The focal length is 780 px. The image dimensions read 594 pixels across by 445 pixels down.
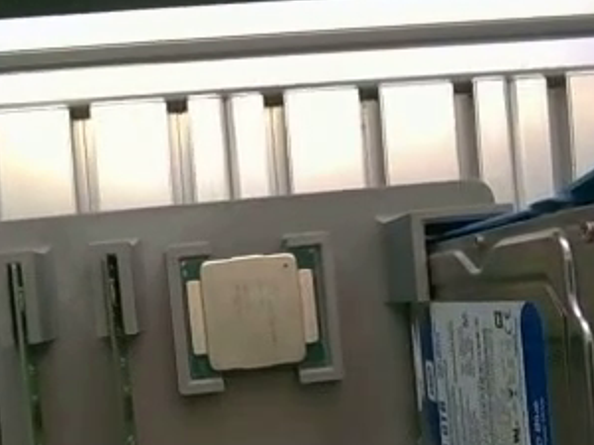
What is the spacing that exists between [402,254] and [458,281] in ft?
0.13

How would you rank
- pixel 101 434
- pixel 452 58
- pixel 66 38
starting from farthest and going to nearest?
pixel 452 58
pixel 66 38
pixel 101 434

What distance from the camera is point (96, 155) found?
32.1 cm

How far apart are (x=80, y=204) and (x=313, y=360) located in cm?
11.5

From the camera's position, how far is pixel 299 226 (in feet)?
1.06

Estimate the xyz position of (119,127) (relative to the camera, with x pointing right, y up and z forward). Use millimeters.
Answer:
(-73, 39, 324)

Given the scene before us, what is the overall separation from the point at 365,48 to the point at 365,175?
0.05 m

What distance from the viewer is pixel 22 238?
0.31 meters

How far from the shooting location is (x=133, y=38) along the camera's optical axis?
1.077 feet

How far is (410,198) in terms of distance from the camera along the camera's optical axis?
33.1 centimetres

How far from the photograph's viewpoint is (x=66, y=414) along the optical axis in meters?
0.30

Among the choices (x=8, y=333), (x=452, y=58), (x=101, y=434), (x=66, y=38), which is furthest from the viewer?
(x=452, y=58)

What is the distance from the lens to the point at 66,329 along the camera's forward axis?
30.3cm

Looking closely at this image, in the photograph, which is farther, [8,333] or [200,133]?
[200,133]

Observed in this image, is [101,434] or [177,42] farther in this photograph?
[177,42]

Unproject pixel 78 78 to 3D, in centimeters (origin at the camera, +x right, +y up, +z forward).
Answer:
(-9.1, 5.9, 32.4)

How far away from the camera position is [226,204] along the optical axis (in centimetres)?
31.9

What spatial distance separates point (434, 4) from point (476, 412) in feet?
0.59

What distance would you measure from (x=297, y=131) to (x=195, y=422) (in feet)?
0.42

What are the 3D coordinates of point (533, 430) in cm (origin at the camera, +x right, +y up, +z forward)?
(6.4, -5.6, 21.3)

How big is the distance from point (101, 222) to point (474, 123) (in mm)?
162

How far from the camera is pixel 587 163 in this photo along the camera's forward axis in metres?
0.35
